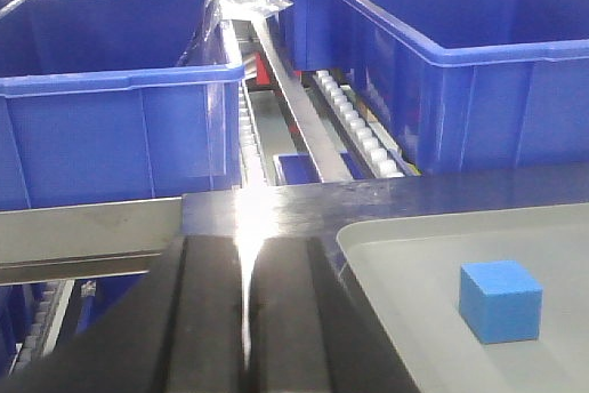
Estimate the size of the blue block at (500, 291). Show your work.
Physical span ≈ 4.2 cm
Edges: (500, 261), (500, 342)
Span in pixels = 342 − 261 = 81 px
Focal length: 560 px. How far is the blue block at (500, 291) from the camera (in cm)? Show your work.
Distance from the camera = focal length × physical span / span in pixels = 560 × 4.2 / 81 = 29.0 cm
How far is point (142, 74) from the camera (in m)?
0.576
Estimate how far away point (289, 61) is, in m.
1.094
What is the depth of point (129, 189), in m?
0.642
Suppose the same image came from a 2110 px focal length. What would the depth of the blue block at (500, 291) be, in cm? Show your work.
Distance from the camera = focal length × physical span / span in pixels = 2110 × 4.2 / 81 = 109.4 cm
